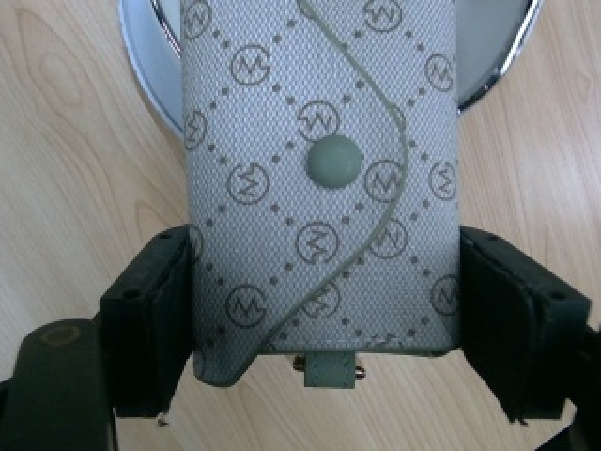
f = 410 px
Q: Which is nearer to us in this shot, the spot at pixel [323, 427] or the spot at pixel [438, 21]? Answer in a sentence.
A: From the camera's viewpoint, the closer of the spot at pixel [323, 427] and the spot at pixel [438, 21] is the spot at pixel [438, 21].
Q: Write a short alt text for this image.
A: A robot gripper's black fingers on either side of a grey monogrammed pouch above a wood-grain surface.
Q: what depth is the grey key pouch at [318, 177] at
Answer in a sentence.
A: Looking through the camera, the grey key pouch at [318, 177] is about 79 millimeters away.
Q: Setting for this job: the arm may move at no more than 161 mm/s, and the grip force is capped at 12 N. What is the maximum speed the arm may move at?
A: The arm may move at no more than 161 mm/s.
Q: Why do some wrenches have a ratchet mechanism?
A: A ratchet lets you keep turning a fastener by swinging the handle back and forth without taking the wrench off.
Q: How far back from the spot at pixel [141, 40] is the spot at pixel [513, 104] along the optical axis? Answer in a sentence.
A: From the camera, the spot at pixel [513, 104] is more distant than the spot at pixel [141, 40] by 78 millimeters.
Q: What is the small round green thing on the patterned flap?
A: A button or snap cover
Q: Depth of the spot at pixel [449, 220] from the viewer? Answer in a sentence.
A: From where the picture was taken, the spot at pixel [449, 220] is about 84 millimeters away.
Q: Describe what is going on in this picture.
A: A grey patterned pouch or wallet with a curved flap sits between two black gripper fingers. Behind it are a round, pale object with a shiny rim and a light wood-grain surface.
